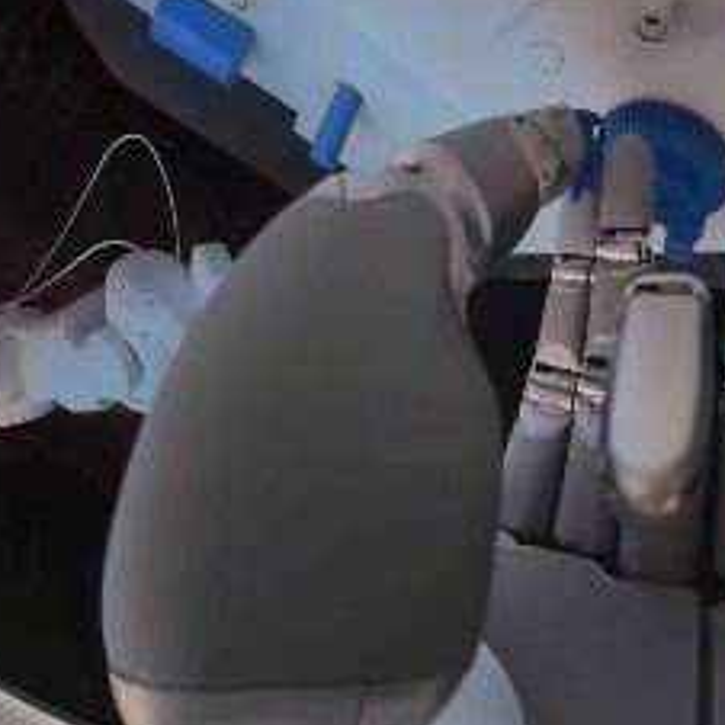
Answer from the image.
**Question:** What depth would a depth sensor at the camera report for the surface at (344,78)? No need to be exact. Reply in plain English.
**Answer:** I'd say 236 mm.

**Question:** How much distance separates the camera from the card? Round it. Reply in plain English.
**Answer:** I can't tell, because I don't see any card.

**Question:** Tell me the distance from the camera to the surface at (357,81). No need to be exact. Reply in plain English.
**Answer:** 231 mm, roughly.

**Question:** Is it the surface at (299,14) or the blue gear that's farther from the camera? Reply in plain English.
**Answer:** I'd go with the surface at (299,14).

